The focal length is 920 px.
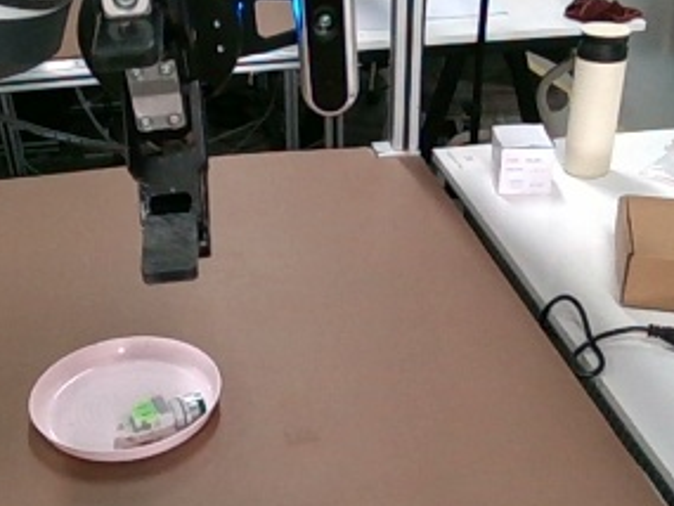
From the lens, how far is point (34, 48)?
50.6cm

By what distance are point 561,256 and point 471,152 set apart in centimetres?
34.4

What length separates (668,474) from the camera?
809 mm

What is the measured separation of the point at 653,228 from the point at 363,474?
49.8 cm

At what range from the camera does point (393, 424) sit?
0.858m

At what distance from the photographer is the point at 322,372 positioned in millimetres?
931

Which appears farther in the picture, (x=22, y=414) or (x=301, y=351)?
(x=301, y=351)

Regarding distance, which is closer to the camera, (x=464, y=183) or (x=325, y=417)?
(x=325, y=417)

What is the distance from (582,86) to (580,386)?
559mm

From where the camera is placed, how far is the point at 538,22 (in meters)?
2.164

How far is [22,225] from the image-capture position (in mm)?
1233

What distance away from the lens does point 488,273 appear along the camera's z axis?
1.107m

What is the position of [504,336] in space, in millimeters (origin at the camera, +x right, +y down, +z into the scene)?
(179, 91, 988)

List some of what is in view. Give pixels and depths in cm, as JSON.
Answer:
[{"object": "pink plate", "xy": [83, 396], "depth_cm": 88.3}]

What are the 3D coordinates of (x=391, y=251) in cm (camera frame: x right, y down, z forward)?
(6.7, 0.0, 115.7)

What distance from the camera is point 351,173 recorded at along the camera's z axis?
1369mm

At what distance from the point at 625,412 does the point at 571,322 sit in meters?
0.156
